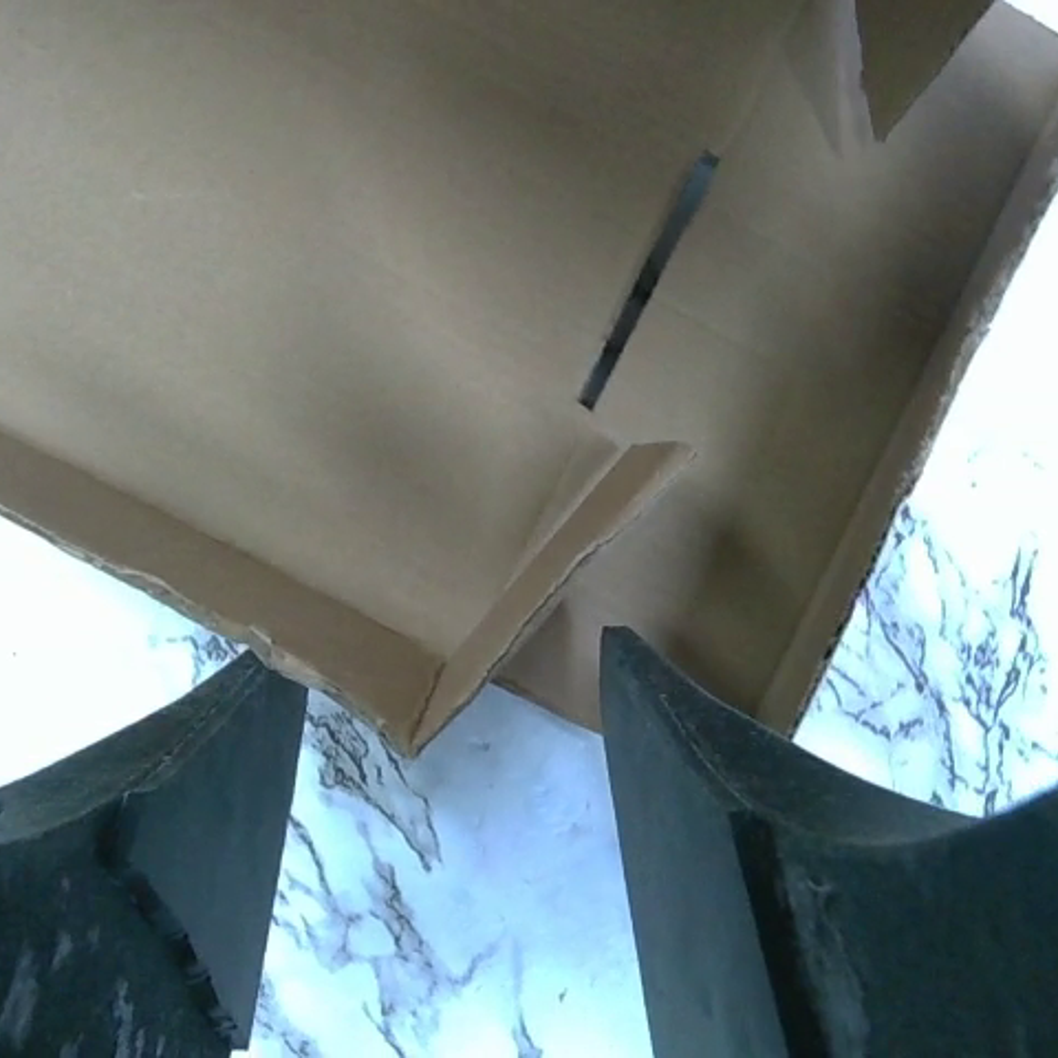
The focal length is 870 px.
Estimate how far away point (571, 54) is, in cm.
18.5
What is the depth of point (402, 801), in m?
0.189
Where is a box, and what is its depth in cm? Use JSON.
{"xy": [241, 292], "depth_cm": 18.5}
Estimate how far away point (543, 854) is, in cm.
19.1
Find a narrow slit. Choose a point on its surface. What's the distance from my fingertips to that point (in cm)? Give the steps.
Where the fingertips would meet: at (455, 649), depth ≈ 14.9 cm
Narrow slit: at (691, 197), depth ≈ 18.6 cm
Ahead = object depth - fingertip depth = 18.6 - 14.9 = 3.7 cm
Right of the fingertips ≈ 4.9 cm
Down from the fingertips ≈ -9.3 cm
Distance = sqrt(ahead^2 + right^2 + down^2) = sqrt(3.7^2 + 4.9^2 + (-9.3)^2) = 11.1 cm
